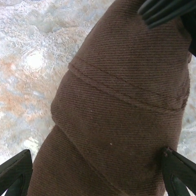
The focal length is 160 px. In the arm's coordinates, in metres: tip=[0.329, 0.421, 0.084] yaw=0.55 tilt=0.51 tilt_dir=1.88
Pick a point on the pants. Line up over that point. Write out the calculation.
Pants: at (124, 110)
Going straight down, the gripper lands at: (95, 156)
Offset right in the image ≈ 0.016 m
Offset up in the image ≈ 0.028 m
Image right, in the arm's axes = (cos(yaw), sin(yaw)) = (cos(0.55), sin(0.55)) = (0.853, 0.523)
Image up, in the arm's axes = (-sin(yaw), cos(yaw)) = (-0.523, 0.853)
Move = offset right × image right + offset up × image up = 0.016 × (0.853, 0.523) + 0.028 × (-0.523, 0.853) = (-0.001, 0.032) m
New position = tip + move = (0.329, 0.421) + (-0.001, 0.032) = (0.328, 0.453) m
Distance to move = √((-0.001)² + 0.032²) = 0.032 m
Already lined up (within 0.02 m)? 0.032 ≥ 0.02, so no
